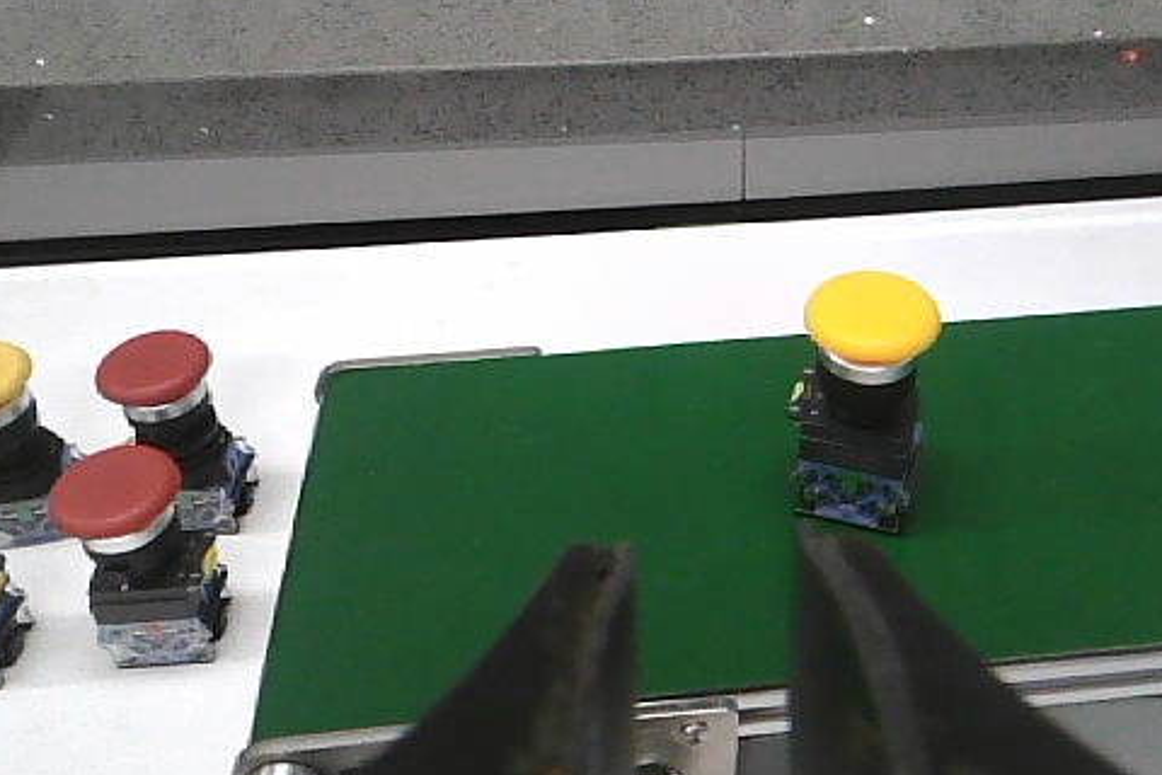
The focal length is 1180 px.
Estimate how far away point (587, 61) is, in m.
0.553
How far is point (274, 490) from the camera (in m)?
0.472
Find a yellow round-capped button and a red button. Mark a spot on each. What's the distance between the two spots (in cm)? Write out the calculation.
Yellow round-capped button: at (870, 318), depth ≈ 32.9 cm
Red button: at (156, 366), depth ≈ 41.6 cm
Gap in the image plane ≈ 23.8 cm
Depth gap = 41.6 - 32.9 = 8.7 cm
Distance = √(gap in the image plane² + depth gap²) = √(23.8² + 8.7²) = 25.3 cm
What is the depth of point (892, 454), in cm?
34.2
